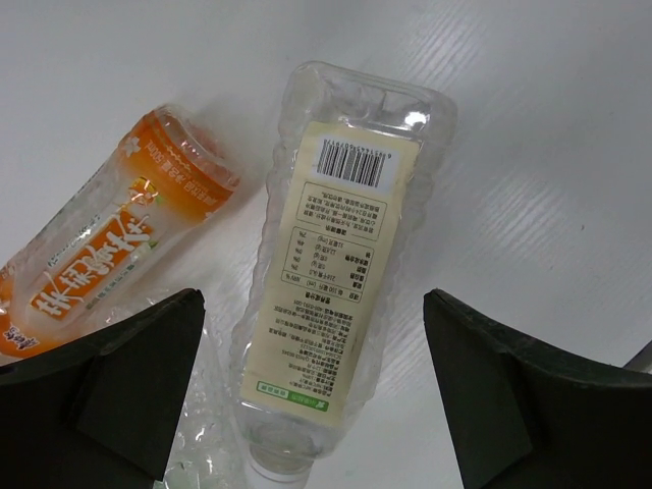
Should a planner that only sees the right half of the picture be able to grasp the orange bottle at (x=112, y=245)? -> no
In a left-to-right mirrored copy of this picture, which half holds the orange bottle at (x=112, y=245): left or right? -> right
